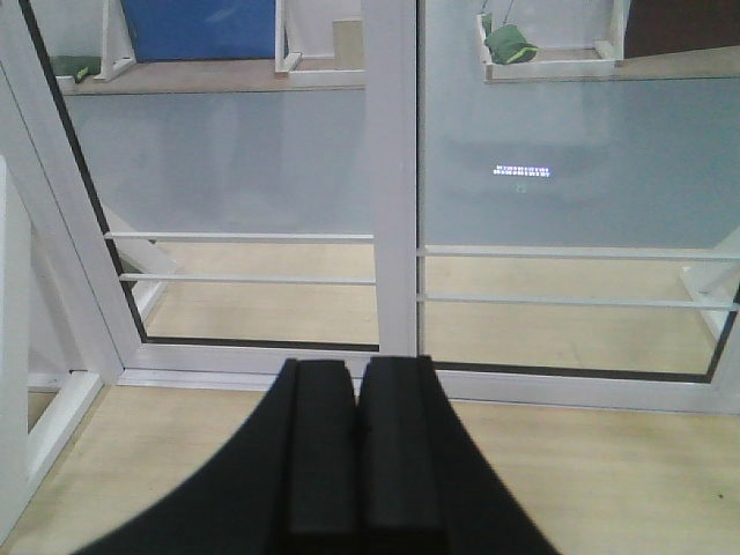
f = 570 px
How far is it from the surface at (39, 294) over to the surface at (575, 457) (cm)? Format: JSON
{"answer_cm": 109.1}

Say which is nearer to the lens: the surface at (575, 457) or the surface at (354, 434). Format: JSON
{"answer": "surface at (354, 434)"}

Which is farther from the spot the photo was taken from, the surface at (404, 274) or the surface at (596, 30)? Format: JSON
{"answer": "surface at (404, 274)"}

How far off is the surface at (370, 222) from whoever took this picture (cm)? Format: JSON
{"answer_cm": 105.8}

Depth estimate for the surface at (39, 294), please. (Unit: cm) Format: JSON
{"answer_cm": 115.9}

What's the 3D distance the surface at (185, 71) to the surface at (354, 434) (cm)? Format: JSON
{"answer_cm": 95.0}

